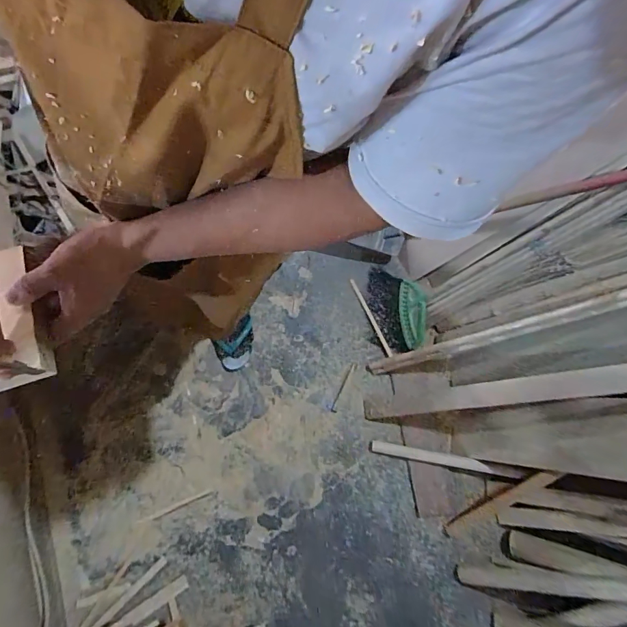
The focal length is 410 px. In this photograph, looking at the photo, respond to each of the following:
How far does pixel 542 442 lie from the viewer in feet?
3.781

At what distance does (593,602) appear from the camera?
1084mm

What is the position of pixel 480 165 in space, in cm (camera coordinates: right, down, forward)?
(9.9, -9.1, 24.6)

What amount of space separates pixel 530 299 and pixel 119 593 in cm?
128.3

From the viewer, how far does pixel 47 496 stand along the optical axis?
106.9 cm

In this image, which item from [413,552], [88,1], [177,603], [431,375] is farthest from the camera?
[431,375]

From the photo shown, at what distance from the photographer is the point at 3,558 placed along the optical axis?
2.720 feet

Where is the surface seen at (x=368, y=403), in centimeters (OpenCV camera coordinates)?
(15.2, 24.8, 125.8)

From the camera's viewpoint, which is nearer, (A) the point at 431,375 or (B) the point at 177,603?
(B) the point at 177,603

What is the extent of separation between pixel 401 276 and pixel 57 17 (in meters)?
1.311

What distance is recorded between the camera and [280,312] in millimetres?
1328

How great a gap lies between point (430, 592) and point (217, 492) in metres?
0.580

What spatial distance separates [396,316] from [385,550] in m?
0.628

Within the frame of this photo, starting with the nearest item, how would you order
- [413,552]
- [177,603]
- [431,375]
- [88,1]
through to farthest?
[88,1] → [177,603] → [413,552] → [431,375]

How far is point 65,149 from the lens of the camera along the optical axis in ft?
0.919

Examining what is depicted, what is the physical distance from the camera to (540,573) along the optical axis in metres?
1.127

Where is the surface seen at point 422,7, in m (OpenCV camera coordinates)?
(0.040, -0.113, 0.139)

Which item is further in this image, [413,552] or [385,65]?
[413,552]

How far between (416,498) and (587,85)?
1180 mm

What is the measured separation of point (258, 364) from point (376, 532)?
0.531 metres

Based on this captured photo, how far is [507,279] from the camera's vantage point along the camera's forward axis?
125.3 cm

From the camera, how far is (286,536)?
1141 mm
